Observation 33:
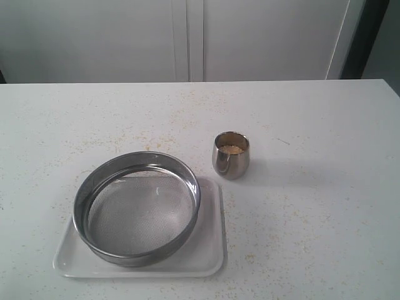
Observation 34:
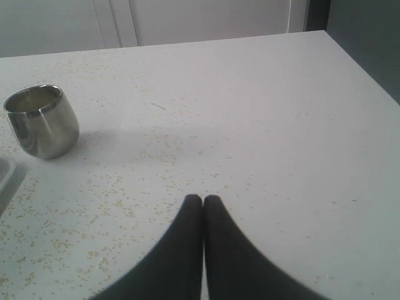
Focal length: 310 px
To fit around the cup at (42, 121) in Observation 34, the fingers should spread 72 millimetres.
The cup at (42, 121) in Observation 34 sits 361 millimetres from the camera.
